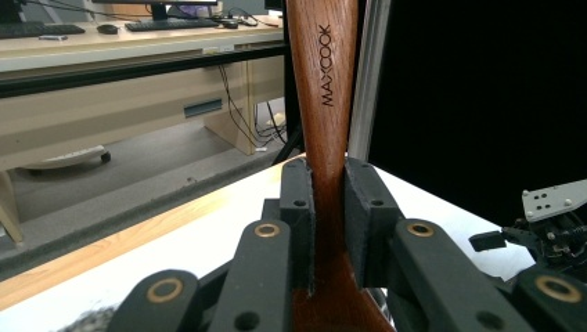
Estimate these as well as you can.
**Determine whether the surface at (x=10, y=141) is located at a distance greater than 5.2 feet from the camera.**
No

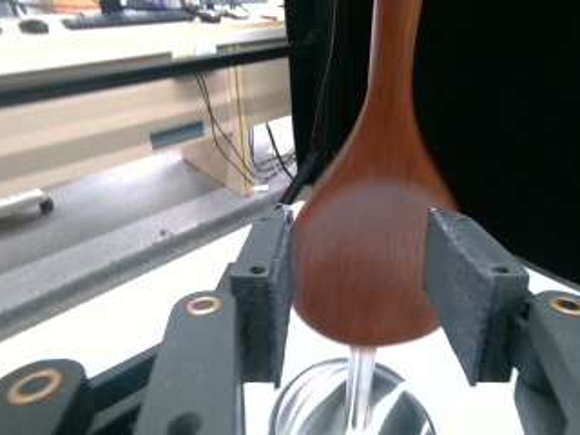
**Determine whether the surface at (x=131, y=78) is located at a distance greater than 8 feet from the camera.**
No

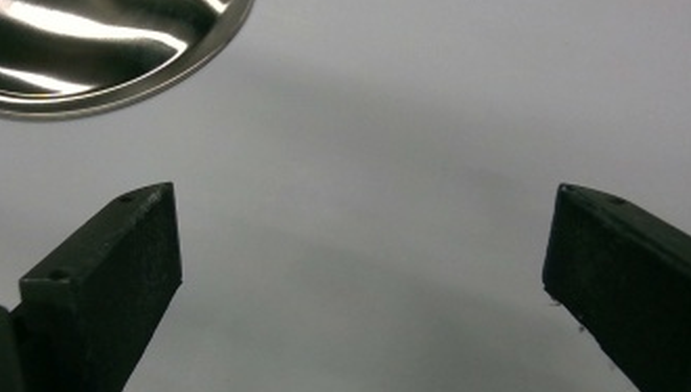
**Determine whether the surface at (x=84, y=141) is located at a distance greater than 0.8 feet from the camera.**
No

